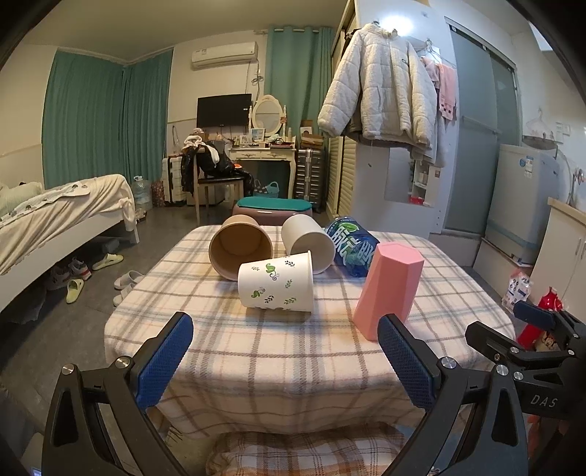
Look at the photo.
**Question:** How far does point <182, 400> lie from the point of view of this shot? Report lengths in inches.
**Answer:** Maybe 7.4in.

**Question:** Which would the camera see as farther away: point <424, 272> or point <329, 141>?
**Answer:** Probably point <329, 141>.

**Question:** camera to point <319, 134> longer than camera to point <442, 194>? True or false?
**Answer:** true

